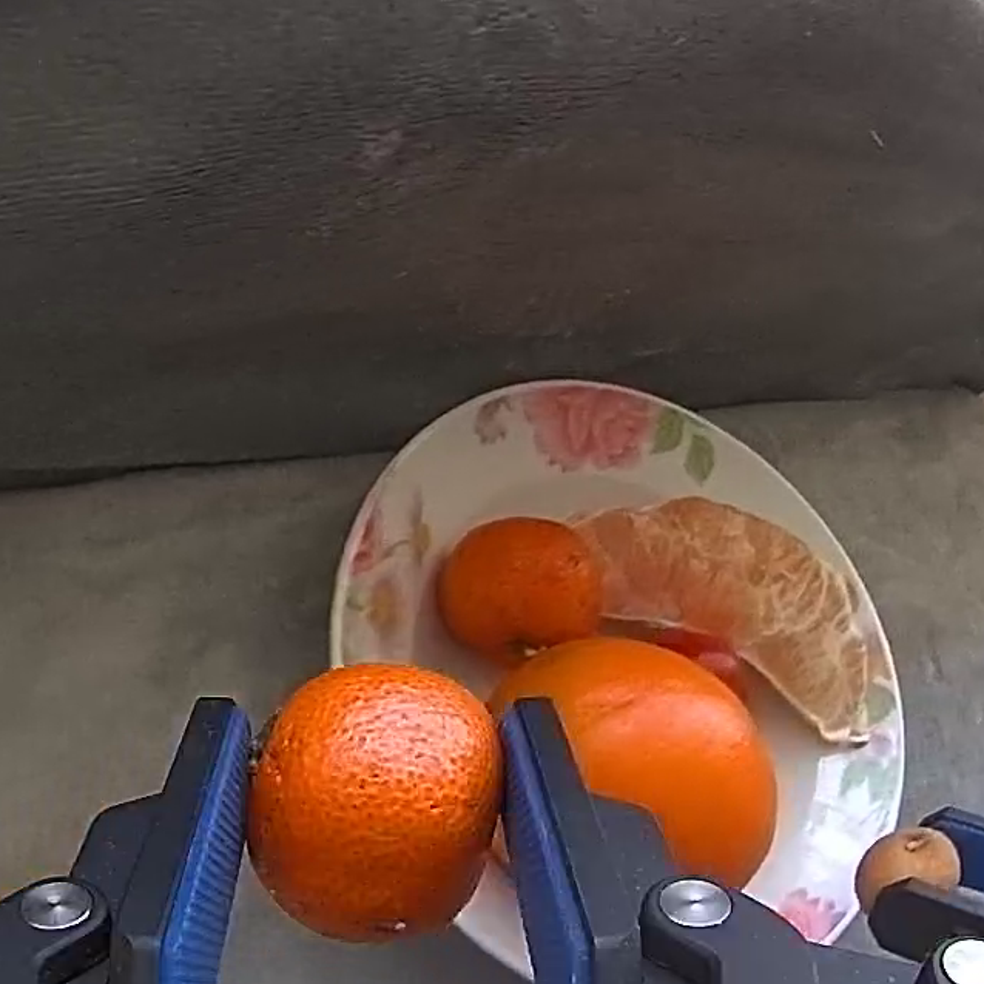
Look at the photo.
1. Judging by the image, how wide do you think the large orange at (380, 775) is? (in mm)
Roughly 28mm.
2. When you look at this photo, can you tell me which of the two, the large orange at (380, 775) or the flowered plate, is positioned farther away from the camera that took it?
Probably the flowered plate.
